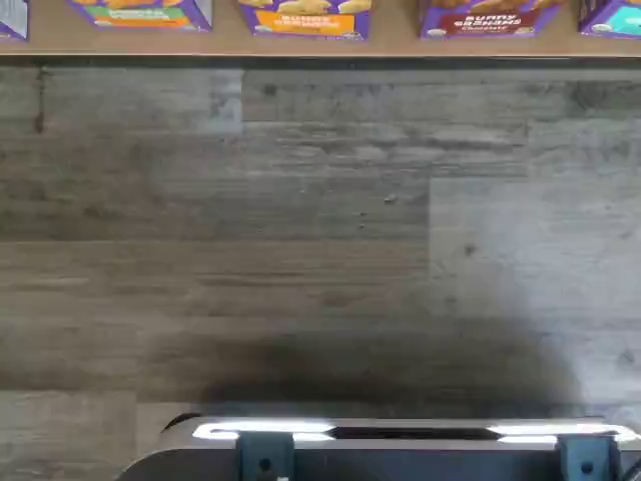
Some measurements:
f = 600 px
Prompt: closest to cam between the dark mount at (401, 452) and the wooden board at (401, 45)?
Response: The dark mount is closest.

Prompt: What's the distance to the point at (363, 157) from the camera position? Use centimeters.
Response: The depth is 79.3 cm.

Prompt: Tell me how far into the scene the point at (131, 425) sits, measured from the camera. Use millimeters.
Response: 808 mm from the camera.

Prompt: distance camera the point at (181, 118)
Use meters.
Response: Its depth is about 0.797 m.

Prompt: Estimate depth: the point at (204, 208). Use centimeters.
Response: Maybe 79.9 cm.

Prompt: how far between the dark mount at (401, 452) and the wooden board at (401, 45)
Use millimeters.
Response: Around 467 mm.

